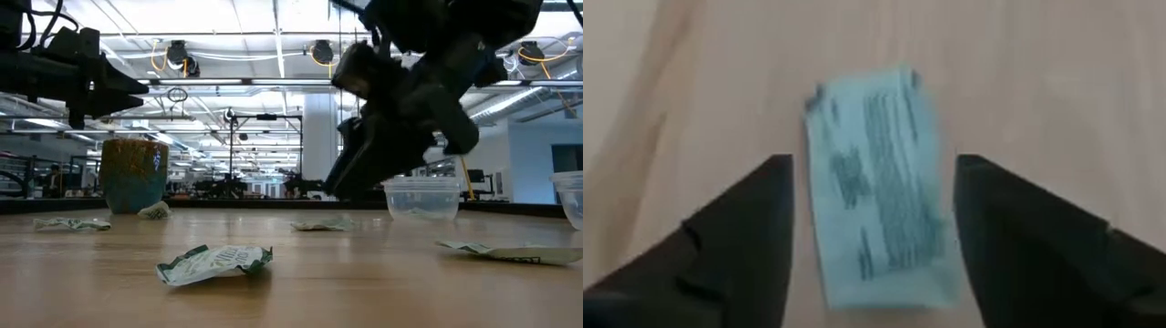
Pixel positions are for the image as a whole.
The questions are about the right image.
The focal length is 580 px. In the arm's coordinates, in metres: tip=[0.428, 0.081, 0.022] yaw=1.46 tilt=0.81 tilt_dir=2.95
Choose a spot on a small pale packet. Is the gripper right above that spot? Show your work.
Small pale packet: pixel (884, 192)
Going straight down, the gripper lands at: (851, 213)
Offset right in the image ≈ 0.009 m
Offset up in the image ≈ 0.005 m
Image right, in the arm's axes = (cos(yaw), sin(yaw)) = (cos(1.46), sin(1.46)) = (0.111, 0.994)
Image up, in the arm's axes = (-sin(yaw), cos(yaw)) = (-0.994, 0.111)
Move = offset right · image right + offset up · image up = 0.009 · (0.111, 0.994) + 0.005 · (-0.994, 0.111) = (-0.004, 0.010) m
New position = tip + move = (0.428, 0.081) + (-0.004, 0.010) = (0.424, 0.091) m
Length of the move = √((-0.004)² + 0.010²) = 0.011 m
Lined up (within 0.02 m)? 0.011 < 0.02, so yes
